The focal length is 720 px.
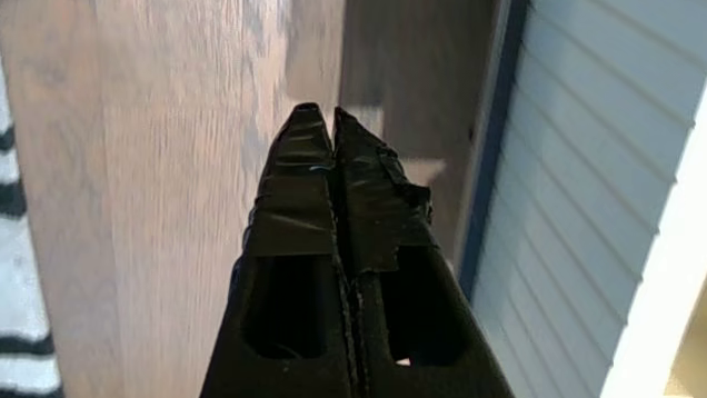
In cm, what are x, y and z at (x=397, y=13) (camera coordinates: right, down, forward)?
(3.7, -16.5, 64.1)

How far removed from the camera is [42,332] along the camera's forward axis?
2.450 feet

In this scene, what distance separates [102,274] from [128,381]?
153 millimetres

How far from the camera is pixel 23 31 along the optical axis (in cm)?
58.9

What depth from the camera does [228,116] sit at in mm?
663

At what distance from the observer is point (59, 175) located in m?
0.662

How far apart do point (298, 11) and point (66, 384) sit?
499 mm

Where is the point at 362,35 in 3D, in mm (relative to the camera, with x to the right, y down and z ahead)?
(6, -148, 647)

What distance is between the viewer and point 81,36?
0.601 meters

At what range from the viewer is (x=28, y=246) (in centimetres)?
69.3

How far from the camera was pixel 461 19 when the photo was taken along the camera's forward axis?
0.654 m

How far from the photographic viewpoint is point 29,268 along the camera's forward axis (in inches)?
27.74

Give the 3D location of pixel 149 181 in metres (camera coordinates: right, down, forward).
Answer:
(-0.202, -0.017, 0.684)

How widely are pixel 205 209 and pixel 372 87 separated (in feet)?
0.676

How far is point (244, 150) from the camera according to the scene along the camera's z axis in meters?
0.684
